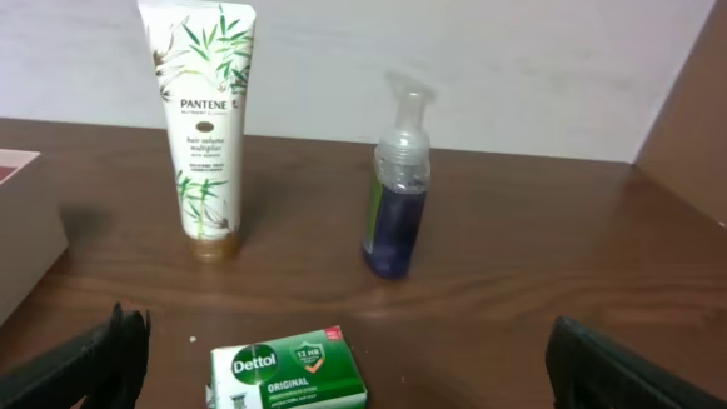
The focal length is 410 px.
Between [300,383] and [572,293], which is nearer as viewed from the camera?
[300,383]

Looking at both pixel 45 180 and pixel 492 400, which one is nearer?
pixel 492 400

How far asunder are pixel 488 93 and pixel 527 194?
16.4 centimetres

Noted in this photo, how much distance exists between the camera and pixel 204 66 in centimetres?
27.6

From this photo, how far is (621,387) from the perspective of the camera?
0.073 metres

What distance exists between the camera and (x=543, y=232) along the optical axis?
1.521ft

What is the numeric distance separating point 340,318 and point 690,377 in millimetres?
265

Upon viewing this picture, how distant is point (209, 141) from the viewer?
0.298m

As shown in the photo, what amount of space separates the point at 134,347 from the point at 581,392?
96 mm

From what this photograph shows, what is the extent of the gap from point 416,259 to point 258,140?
311 mm

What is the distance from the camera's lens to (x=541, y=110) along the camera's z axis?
0.622m

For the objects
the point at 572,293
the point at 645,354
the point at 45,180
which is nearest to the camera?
the point at 45,180

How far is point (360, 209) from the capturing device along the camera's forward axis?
45.7 cm

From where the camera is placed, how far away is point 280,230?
1.324 feet

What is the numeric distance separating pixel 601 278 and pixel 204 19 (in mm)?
415

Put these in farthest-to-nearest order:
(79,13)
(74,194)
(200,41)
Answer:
(79,13) > (74,194) > (200,41)

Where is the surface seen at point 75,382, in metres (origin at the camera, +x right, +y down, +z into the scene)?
(-0.051, 0.031, 0.069)

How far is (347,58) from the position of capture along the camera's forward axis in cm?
55.1

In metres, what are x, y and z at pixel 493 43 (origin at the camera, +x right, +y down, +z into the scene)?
(0.178, -0.222, 0.561)

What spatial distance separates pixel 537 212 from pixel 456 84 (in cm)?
21.5

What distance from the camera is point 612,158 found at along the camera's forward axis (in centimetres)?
67.9

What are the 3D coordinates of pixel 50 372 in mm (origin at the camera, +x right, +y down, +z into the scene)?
(-51, 27, 64)

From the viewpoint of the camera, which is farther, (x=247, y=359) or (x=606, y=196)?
(x=606, y=196)
